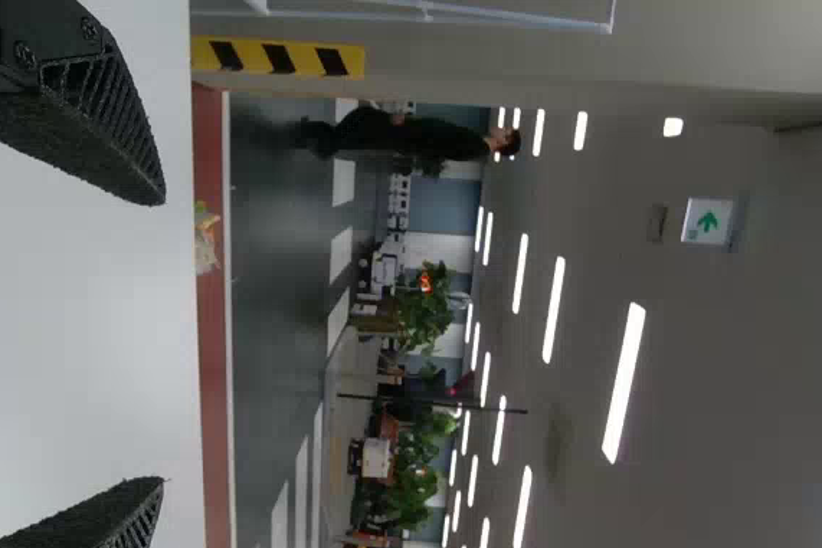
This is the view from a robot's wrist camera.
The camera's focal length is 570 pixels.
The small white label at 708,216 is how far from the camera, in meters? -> 2.900 meters.
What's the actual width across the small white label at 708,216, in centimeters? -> 23.1 centimeters.
